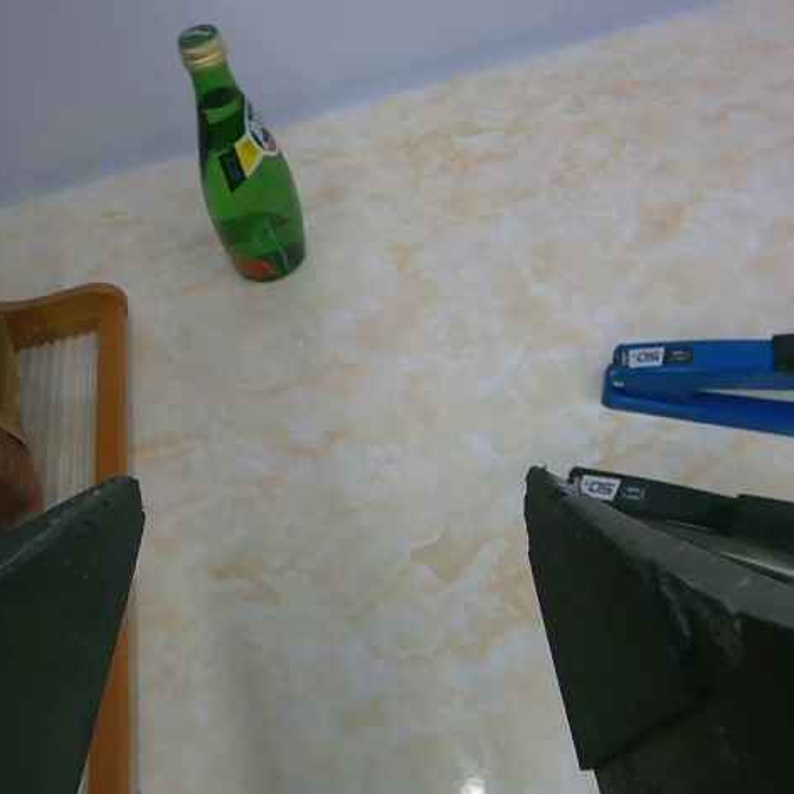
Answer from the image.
- What distance along the pointing axis separates the jaws from the blue stapler @ column 784, row 386? I need it in cm. No need to be exact.
- 16 centimetres ahead.
- Is the gripper currently to the right of the blue stapler @ column 784, row 386, so that it must move left? (Y/N)
- N
